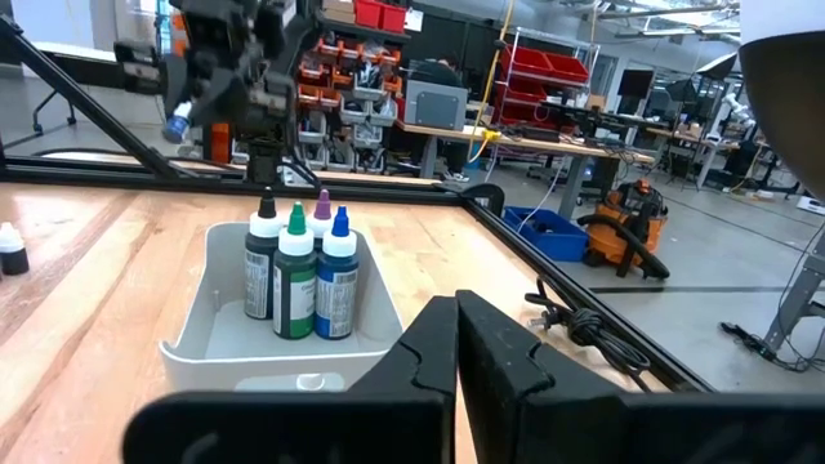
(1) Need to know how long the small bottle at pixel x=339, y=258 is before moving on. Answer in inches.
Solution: 4.5
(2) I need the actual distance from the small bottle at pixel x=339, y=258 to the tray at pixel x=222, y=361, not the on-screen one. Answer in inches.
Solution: 5.3
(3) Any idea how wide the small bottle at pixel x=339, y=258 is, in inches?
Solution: 1.2
